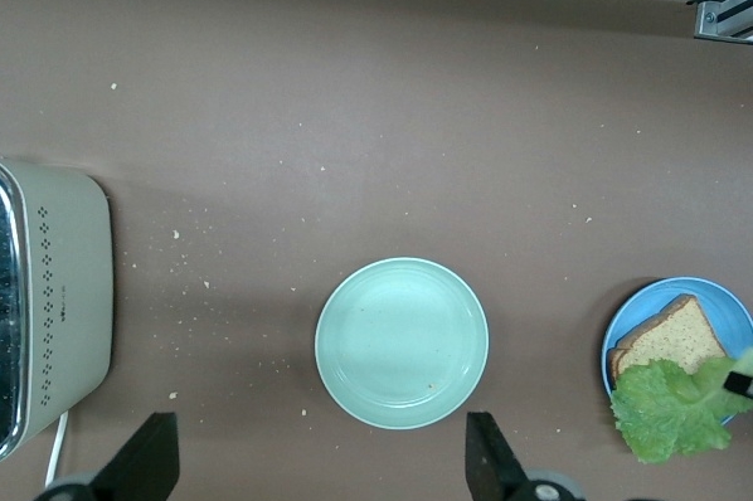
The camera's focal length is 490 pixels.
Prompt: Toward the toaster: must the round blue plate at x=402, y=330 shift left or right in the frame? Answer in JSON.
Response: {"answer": "left"}

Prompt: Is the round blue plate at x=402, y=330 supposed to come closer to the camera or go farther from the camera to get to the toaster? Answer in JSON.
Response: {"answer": "closer"}

